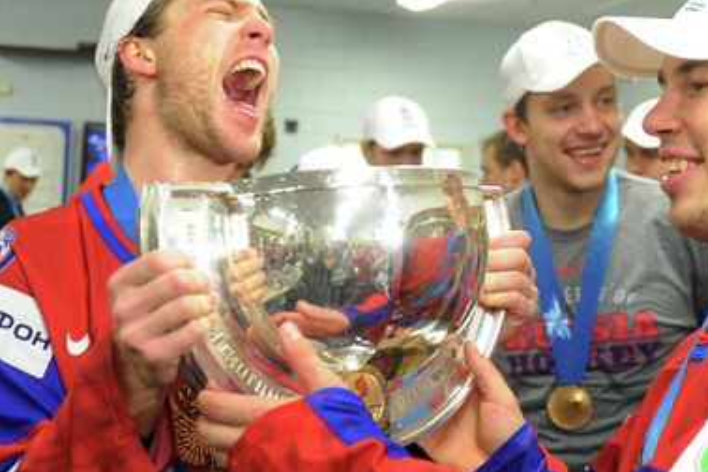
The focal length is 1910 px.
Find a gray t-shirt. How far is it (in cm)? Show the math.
Position in the image: (626, 315)
Edge pixels: (547, 446), (667, 199)
Size in pixels = √((667 − 547)² + (446 − 199)²) = 275 px
Actual size ≈ 40.9 cm
Depth = focal length × actual size ÷ size in pixels = 1910 × 40.9 ÷ 275 = 284.1 cm
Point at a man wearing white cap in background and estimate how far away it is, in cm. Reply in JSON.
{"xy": [589, 250], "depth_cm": 288.3}
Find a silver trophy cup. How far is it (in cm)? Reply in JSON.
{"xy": [360, 324], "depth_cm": 158.3}
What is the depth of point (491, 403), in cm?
185.4
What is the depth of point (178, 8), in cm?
203.1
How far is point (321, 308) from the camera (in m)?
1.556
